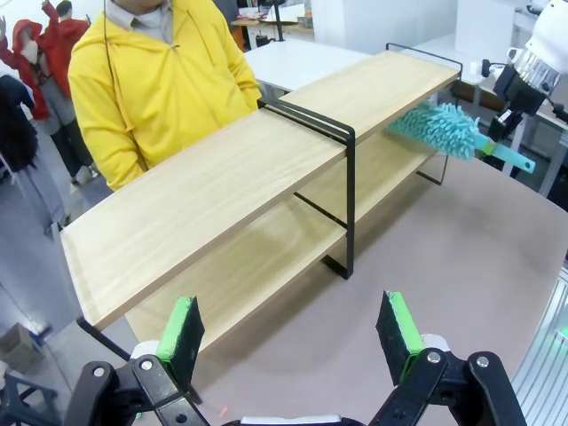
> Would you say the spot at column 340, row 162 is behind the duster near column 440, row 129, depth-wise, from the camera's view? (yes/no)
yes
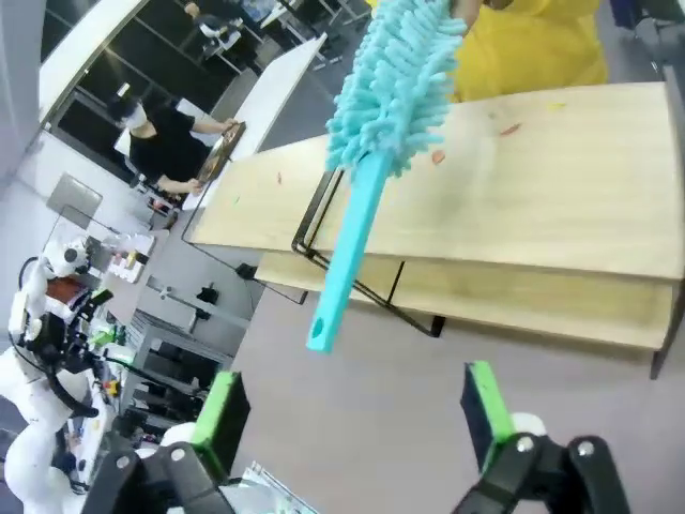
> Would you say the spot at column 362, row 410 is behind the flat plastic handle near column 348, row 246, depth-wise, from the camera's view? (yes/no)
yes
